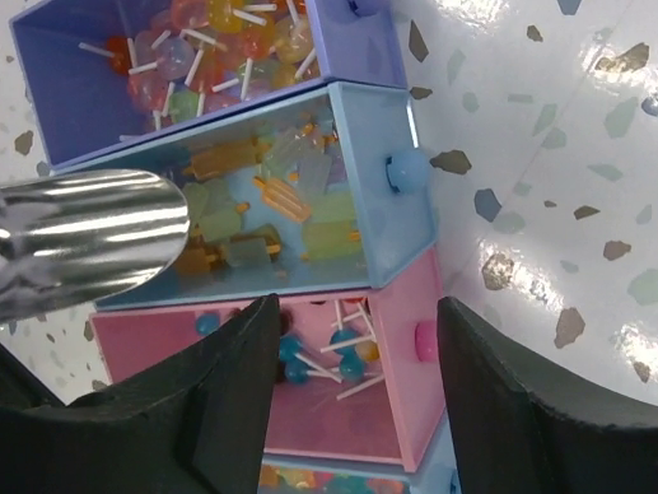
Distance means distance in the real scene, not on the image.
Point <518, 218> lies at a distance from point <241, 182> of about 15.1 cm.
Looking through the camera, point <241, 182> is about 28.6 cm away.
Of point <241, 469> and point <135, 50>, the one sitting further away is point <135, 50>.
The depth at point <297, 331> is 29.0 cm.
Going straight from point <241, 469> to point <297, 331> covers 18.8 cm.
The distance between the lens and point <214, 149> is 27.9 cm.
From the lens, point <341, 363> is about 27.3 cm away.
